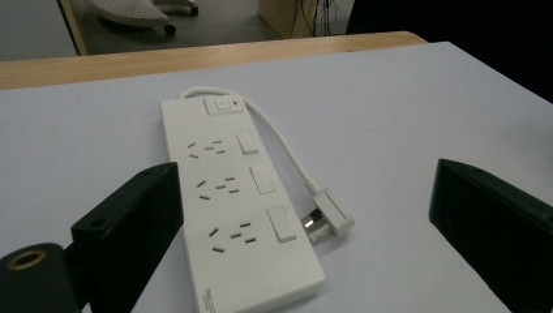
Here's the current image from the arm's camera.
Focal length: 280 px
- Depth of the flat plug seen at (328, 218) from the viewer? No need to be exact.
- 22 cm
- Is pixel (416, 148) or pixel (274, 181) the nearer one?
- pixel (274, 181)
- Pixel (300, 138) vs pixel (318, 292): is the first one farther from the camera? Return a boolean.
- true
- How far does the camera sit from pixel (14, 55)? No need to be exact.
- 117 cm
